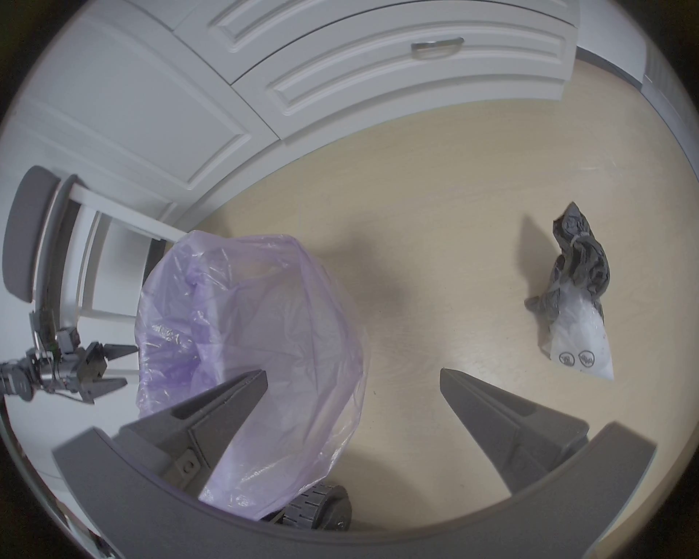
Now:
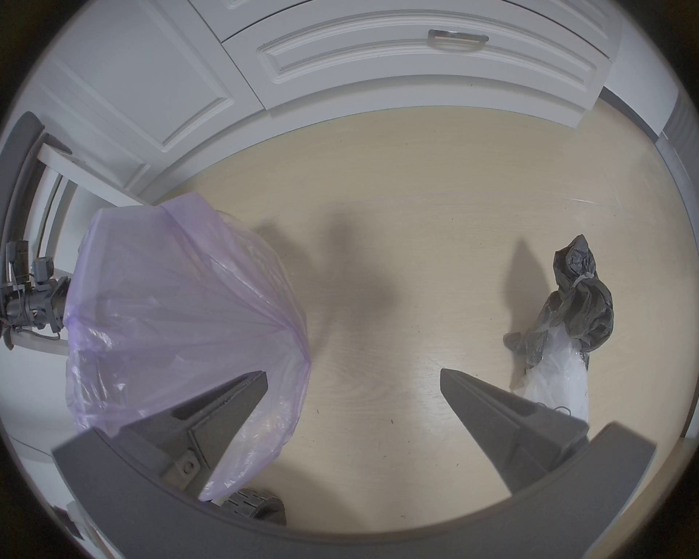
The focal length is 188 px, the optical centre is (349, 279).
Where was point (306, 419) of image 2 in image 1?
[364, 402]
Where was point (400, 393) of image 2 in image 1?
[443, 363]
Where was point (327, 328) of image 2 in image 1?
[373, 318]
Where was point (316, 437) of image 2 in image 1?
[375, 417]
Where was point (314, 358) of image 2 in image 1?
[365, 346]
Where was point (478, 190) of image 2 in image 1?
[480, 180]
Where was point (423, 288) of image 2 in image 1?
[448, 272]
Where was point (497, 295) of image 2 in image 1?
[512, 267]
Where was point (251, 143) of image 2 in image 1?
[270, 171]
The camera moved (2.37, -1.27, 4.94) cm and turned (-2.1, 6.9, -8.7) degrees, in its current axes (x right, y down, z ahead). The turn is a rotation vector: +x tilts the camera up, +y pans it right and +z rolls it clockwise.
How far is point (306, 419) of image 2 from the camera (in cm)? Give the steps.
Same point in image 1: (364, 402)
Lens distortion: too large to triangulate
Depth ≈ 23.0 cm
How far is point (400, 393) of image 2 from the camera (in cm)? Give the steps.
Same point in image 1: (443, 363)
Lens distortion: too large to triangulate
Depth ≈ 21.2 cm
